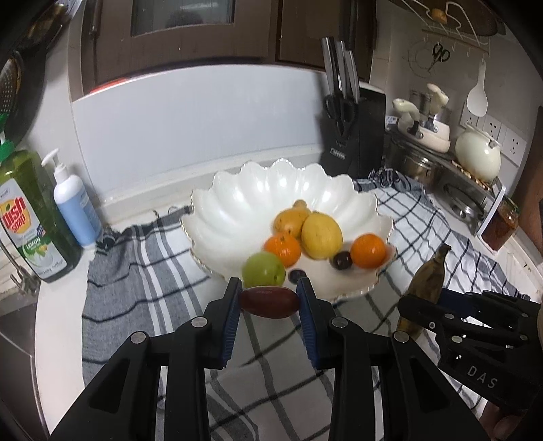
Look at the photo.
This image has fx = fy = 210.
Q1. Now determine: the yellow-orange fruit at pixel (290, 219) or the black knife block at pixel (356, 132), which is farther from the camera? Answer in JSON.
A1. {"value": "black knife block"}

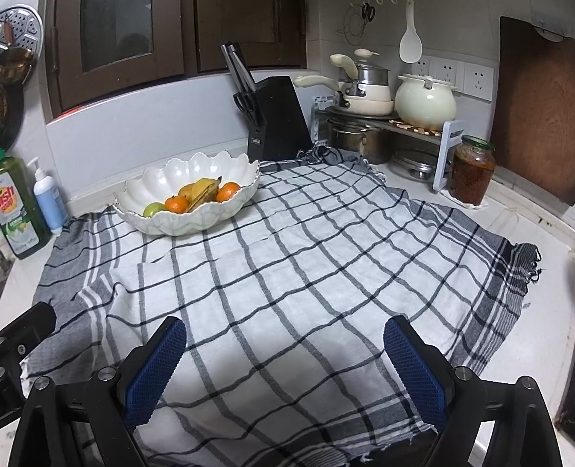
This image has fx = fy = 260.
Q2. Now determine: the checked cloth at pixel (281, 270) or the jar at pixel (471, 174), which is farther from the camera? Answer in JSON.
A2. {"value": "jar"}

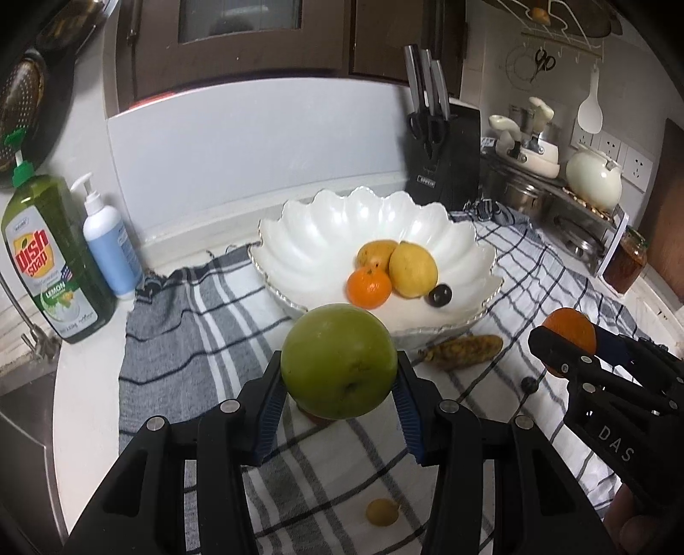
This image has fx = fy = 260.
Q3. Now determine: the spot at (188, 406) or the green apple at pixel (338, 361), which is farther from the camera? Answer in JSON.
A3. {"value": "spot at (188, 406)"}

